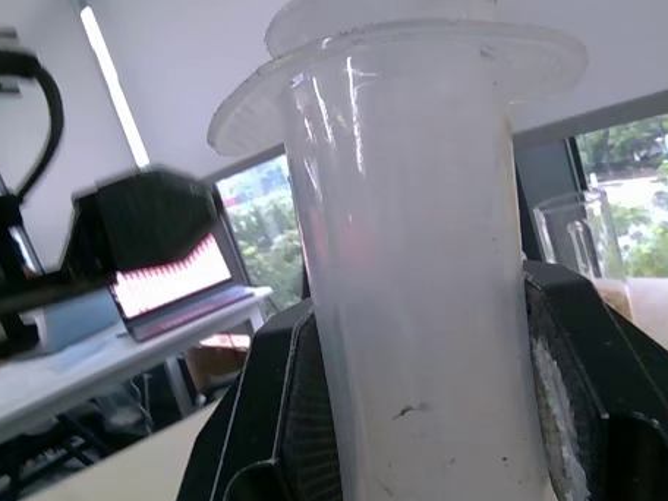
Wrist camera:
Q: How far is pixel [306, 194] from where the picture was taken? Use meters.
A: 0.084 meters from the camera.
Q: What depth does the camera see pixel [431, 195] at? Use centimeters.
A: Roughly 7.7 centimeters from the viewpoint.
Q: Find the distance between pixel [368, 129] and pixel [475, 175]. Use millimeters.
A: Around 16 millimeters.
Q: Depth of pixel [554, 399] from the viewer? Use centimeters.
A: It's about 7.4 centimeters away.
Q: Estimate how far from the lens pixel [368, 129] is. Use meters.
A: 0.077 meters from the camera.
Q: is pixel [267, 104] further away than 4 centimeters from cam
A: Yes
